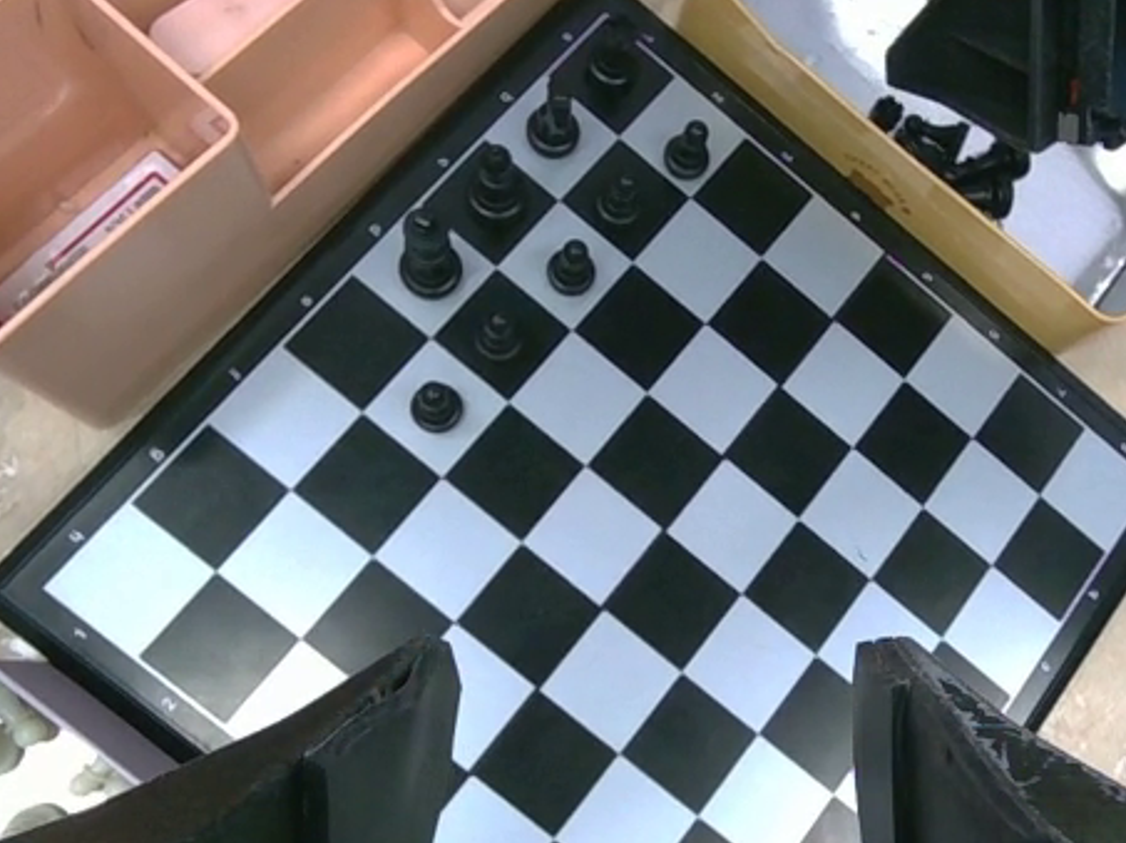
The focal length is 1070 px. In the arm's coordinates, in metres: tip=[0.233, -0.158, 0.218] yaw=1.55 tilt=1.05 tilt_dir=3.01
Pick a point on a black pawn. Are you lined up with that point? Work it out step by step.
Black pawn: pixel (689, 145)
Where the gripper would land if lowered vertically: (570, 686)
Error right in the picture: about 0.031 m
Error up in the picture: about 0.176 m
Picture right, in the arm's axes = (cos(yaw), sin(yaw)) = (cos(1.55), sin(1.55)) = (0.021, 1.000)
Picture up, in the arm's axes = (-sin(yaw), cos(yaw)) = (-1.000, 0.021)
Move = error right * picture right + error up * picture up = 0.031 * (0.021, 1.000) + 0.176 * (-1.000, 0.021) = (-0.175, 0.035) m
Target = tip + move = (0.233, -0.158) + (-0.175, 0.035) = (0.058, -0.123) m
Length of the move = sqrt((-0.175)^2 + 0.035^2) = 0.178 m
Lined up (within 0.02 m)? 0.178 >= 0.02, so no
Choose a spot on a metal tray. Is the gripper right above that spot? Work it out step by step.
Metal tray: pixel (1107, 202)
Where the gripper would land if lowered vertically: (570, 686)
Error right in the picture: about 0.201 m
Error up in the picture: about 0.187 m
Picture right, in the arm's axes = (cos(yaw), sin(yaw)) = (cos(1.55), sin(1.55)) = (0.021, 1.000)
Picture up, in the arm's axes = (-sin(yaw), cos(yaw)) = (-1.000, 0.021)
Move = error right * picture right + error up * picture up = 0.201 * (0.021, 1.000) + 0.187 * (-1.000, 0.021) = (-0.183, 0.205) m
Target = tip + move = (0.233, -0.158) + (-0.183, 0.205) = (0.050, 0.047) m
Length of the move = sqrt((-0.183)^2 + 0.205^2) = 0.275 m
Lined up (within 0.02 m)? 0.275 >= 0.02, so no
